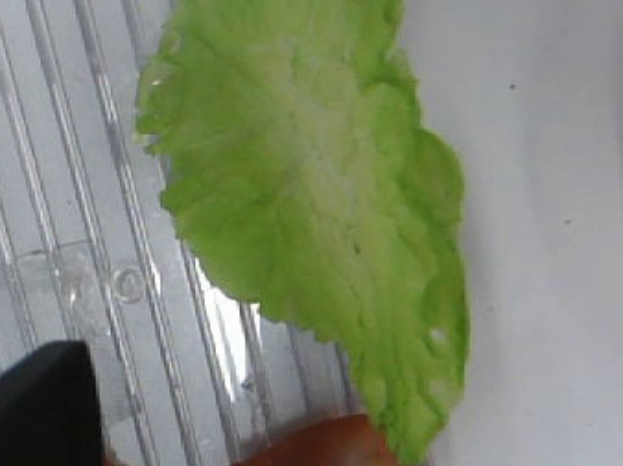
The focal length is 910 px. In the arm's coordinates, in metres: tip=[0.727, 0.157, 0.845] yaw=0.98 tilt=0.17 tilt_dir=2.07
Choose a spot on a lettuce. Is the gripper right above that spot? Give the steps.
Lettuce: pixel (310, 192)
Going straight down, the gripper lands at: (355, 245)
Offset right in the picture ~ -0.009 m
Offset up in the picture ~ 0.006 m
Picture right, in the arm's axes = (cos(yaw), sin(yaw)) = (cos(0.98), sin(0.98)) = (0.557, 0.830)
Picture up, in the arm's axes = (-sin(yaw), cos(yaw)) = (-0.830, 0.557)
Move = offset right * picture right + offset up * picture up = -0.009 * (0.557, 0.830) + 0.006 * (-0.830, 0.557) = (-0.010, -0.004) m
Target = tip + move = (0.727, 0.157) + (-0.010, -0.004) = (0.717, 0.153) m
Length of the move = sqrt((-0.010)**2 + (-0.004)**2) = 0.011 m
Lined up (within 0.02 m)? 0.011 < 0.02, so yes
